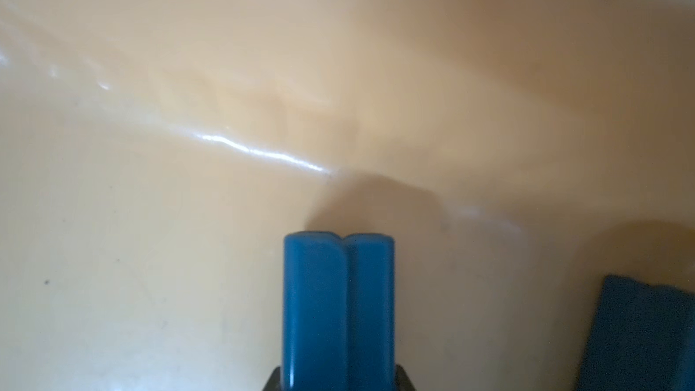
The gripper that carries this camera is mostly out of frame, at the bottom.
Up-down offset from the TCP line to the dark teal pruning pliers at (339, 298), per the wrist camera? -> up 3.7 cm
